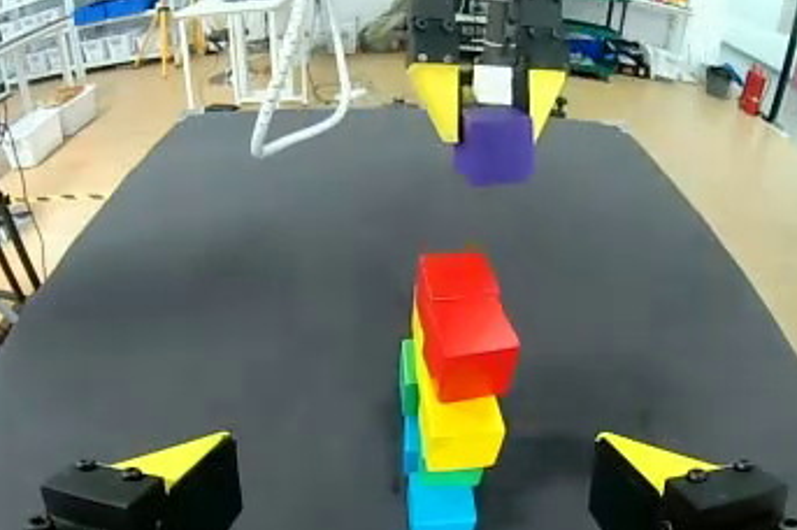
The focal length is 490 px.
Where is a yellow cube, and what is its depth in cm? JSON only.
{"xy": [461, 431], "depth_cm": 19.2}
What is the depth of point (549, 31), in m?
0.212
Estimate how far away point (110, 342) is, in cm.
31.0
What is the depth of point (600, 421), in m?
0.294
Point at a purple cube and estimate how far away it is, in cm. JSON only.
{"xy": [493, 152], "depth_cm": 21.3}
